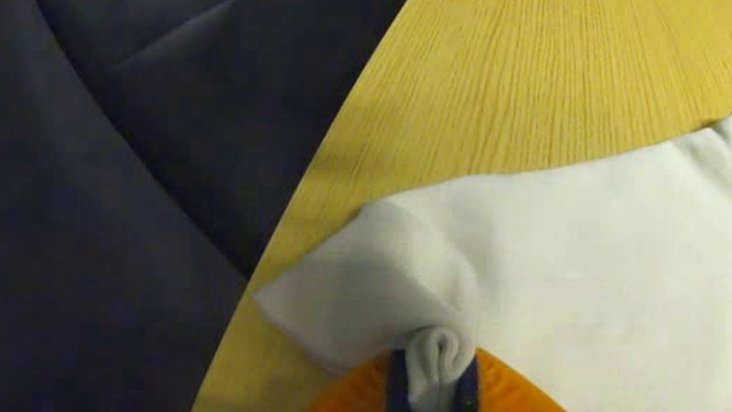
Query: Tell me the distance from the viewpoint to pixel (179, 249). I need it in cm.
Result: around 49.4 cm
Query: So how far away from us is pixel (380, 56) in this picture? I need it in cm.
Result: around 27.1 cm
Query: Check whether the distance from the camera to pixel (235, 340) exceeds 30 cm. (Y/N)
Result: N
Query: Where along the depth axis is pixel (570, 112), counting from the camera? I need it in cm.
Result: around 21.4 cm
